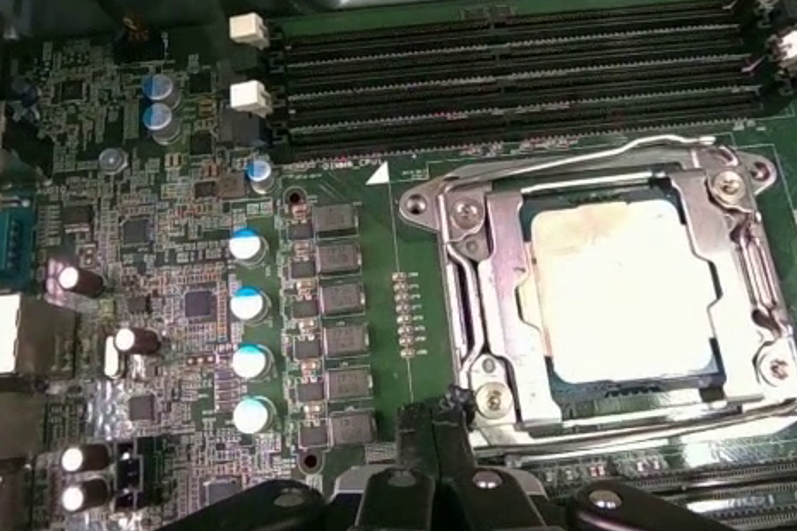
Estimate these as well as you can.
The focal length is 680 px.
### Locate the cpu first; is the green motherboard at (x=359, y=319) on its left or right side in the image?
left

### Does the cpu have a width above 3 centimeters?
yes

